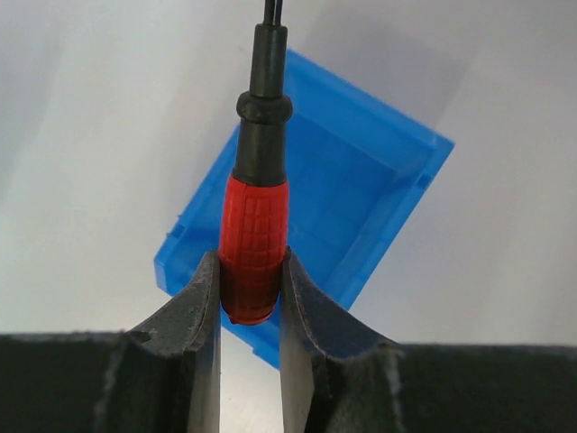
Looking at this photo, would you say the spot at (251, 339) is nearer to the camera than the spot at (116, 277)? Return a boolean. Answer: True
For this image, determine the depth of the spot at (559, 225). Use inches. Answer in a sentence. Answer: The spot at (559, 225) is at a depth of 15.9 in.
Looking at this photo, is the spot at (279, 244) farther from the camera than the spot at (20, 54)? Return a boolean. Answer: False
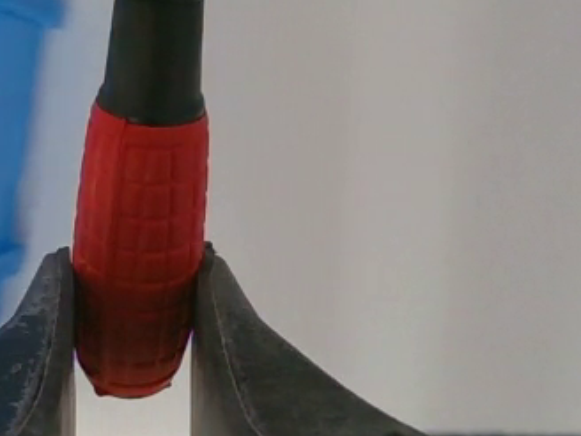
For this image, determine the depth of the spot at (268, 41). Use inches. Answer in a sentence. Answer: The spot at (268, 41) is at a depth of 15.9 in.
